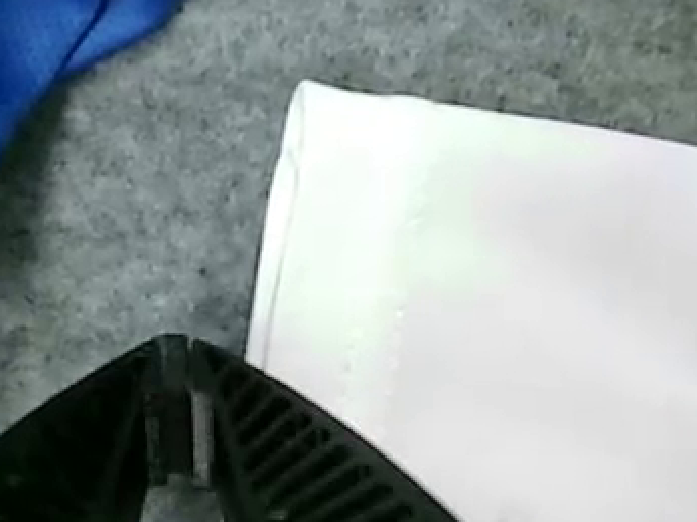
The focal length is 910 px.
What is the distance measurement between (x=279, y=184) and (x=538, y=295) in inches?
1.66

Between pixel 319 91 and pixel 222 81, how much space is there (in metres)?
0.014

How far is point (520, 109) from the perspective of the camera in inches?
5.60

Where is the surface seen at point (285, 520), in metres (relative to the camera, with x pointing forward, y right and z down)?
(0.093, -0.006, 0.026)

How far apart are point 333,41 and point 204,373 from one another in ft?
0.175

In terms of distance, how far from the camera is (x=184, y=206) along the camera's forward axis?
134 mm

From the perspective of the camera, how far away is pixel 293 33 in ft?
0.443

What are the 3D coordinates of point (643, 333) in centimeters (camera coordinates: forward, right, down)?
(14.6, 4.4, 1.1)

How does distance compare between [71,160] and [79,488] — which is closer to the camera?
[79,488]

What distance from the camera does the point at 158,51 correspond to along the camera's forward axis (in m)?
0.132

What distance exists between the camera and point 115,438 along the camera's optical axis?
0.346ft

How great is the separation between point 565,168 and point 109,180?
0.067 m

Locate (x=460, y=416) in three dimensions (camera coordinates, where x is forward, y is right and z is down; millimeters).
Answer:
(142, 16, 23)

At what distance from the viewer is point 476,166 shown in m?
0.140

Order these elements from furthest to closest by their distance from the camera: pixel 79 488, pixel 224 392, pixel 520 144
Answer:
pixel 520 144
pixel 224 392
pixel 79 488

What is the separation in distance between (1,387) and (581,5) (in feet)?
0.341

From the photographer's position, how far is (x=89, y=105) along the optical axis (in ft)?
0.428

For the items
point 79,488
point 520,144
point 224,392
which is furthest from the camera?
point 520,144

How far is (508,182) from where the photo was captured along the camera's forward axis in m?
0.141

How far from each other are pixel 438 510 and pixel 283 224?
0.177 ft

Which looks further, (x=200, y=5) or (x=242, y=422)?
(x=200, y=5)

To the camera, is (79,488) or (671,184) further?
(671,184)

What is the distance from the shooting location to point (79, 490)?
3.76 inches
